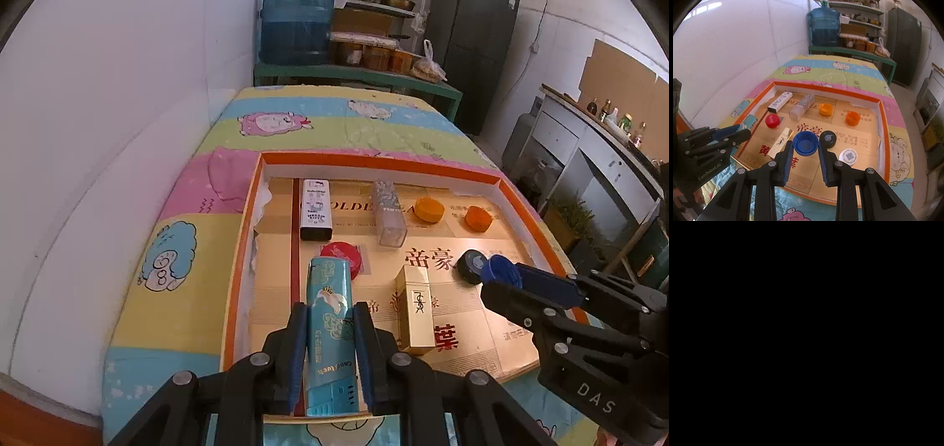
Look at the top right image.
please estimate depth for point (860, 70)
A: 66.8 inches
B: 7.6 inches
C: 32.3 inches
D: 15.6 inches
D
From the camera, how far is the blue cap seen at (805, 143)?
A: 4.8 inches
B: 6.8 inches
A
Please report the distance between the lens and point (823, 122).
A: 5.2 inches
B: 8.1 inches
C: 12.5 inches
B
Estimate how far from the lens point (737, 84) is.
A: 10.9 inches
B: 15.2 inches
A
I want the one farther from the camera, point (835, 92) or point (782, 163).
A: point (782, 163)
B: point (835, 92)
B
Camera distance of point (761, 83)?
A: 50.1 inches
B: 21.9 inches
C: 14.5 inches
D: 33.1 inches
C
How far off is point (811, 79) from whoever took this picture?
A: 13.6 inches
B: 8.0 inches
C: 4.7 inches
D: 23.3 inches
A
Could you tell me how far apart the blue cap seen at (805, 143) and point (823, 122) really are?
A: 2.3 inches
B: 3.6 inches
B
